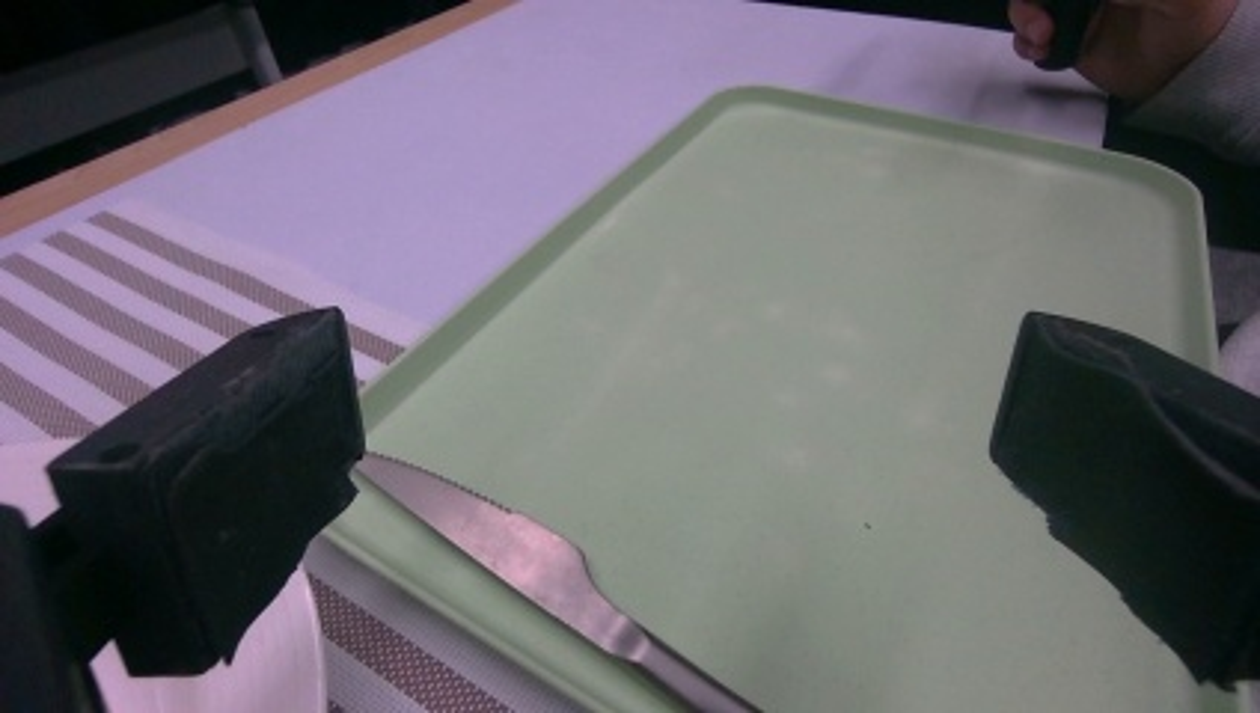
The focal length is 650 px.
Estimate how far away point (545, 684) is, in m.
0.171
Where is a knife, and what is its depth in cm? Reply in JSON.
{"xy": [527, 557], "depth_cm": 19.7}
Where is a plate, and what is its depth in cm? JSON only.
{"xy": [274, 675], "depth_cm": 14.6}
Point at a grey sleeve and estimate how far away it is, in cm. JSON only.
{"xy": [1205, 111], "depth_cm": 36.6}
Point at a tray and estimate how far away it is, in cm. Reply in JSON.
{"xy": [711, 387], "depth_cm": 24.7}
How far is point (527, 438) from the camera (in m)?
0.231
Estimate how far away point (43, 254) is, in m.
0.332
